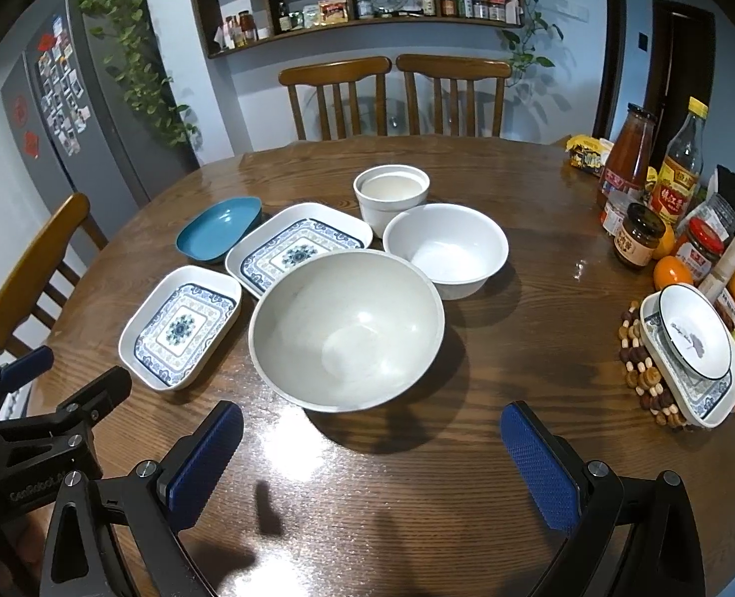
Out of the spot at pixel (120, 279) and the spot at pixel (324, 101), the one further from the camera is the spot at pixel (324, 101).
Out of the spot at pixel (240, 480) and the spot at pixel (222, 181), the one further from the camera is the spot at pixel (222, 181).
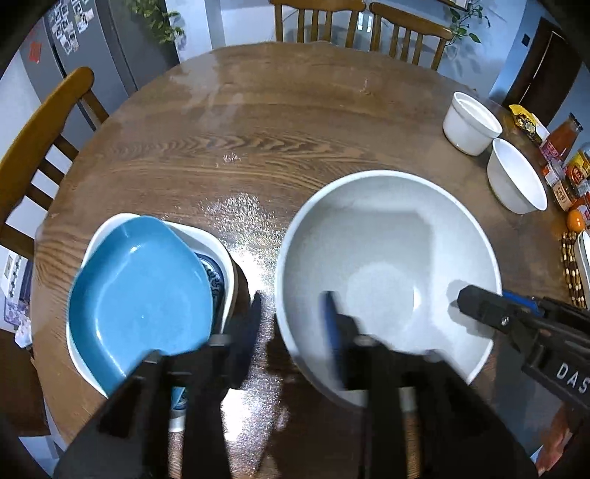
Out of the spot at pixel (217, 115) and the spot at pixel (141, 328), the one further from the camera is the spot at pixel (217, 115).
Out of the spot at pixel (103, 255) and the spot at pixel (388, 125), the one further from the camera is the spot at pixel (388, 125).
